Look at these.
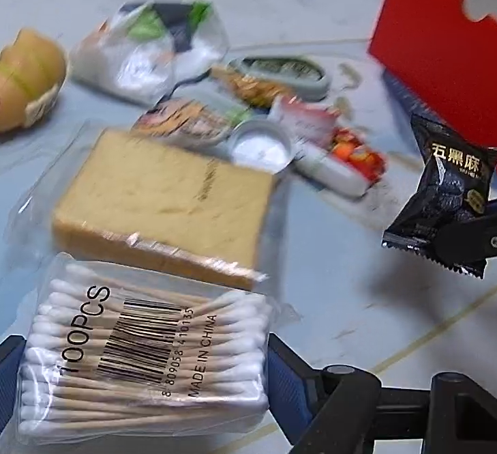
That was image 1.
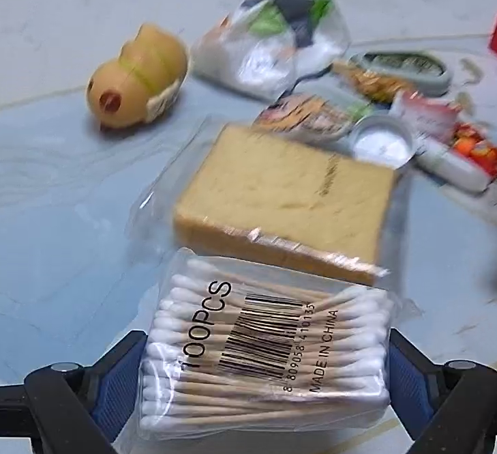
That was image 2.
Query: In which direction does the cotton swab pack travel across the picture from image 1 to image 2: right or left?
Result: Right.
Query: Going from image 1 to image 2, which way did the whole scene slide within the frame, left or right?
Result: Right.
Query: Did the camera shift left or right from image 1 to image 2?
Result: Left.
